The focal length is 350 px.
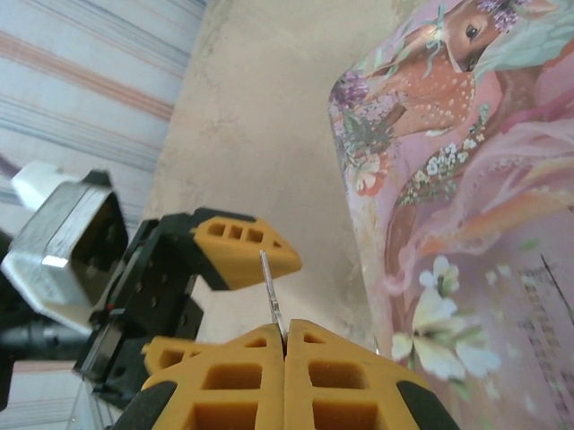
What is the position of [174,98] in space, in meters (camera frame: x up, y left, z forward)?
(0.225, 0.216, 0.690)

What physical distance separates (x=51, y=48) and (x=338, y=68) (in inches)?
20.08

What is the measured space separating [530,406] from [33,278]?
0.576ft

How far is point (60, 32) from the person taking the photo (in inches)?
22.18

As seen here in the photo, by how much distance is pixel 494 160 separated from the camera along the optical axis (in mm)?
108

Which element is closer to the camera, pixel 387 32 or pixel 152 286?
pixel 152 286

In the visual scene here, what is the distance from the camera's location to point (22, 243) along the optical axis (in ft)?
0.439

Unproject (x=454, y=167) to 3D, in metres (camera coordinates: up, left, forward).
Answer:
(0.015, -0.056, 0.117)

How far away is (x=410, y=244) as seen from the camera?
0.124 metres

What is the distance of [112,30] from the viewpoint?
604 mm

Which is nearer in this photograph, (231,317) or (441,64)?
(441,64)

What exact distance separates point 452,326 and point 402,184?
5.2 centimetres

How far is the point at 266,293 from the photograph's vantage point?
0.313 metres

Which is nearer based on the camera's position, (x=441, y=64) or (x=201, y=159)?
(x=441, y=64)

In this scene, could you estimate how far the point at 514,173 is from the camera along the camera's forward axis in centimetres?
10.3

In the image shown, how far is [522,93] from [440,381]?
0.297 feet

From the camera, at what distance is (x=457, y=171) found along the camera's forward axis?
0.380 ft

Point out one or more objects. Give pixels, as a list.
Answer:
- key [273, 295]
